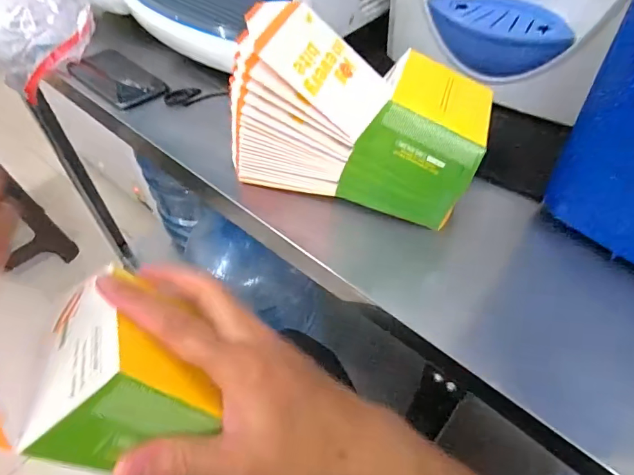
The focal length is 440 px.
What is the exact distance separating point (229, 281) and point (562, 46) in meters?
0.67

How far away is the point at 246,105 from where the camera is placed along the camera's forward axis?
41.0 cm

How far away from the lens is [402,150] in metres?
0.38

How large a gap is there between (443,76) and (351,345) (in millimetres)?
591

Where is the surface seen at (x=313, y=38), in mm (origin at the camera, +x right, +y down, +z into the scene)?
(-4, -183, 414)

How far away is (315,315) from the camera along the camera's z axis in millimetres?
913

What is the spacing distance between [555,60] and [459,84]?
168mm

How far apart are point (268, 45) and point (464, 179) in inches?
7.88

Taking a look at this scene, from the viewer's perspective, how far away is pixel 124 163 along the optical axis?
1.77 m

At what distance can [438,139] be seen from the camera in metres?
0.37

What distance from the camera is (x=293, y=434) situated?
21.9 centimetres

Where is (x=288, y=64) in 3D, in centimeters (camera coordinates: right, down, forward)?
(-2.4, -14.5, 37.7)

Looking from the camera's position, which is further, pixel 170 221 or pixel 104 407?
pixel 170 221

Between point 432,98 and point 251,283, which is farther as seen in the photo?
point 251,283

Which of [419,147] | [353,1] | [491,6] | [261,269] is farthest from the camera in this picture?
[261,269]

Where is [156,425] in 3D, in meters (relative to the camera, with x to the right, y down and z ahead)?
(-0.074, 0.088, 0.201)

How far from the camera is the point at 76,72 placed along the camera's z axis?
66.4 cm

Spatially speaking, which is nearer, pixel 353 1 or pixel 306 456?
pixel 306 456

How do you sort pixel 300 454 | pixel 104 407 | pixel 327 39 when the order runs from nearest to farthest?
pixel 104 407 < pixel 300 454 < pixel 327 39

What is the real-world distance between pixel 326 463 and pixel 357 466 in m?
0.02

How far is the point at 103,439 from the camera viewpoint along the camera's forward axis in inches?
7.39

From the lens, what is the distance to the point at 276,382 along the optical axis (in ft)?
0.73

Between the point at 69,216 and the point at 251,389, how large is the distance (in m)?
1.95
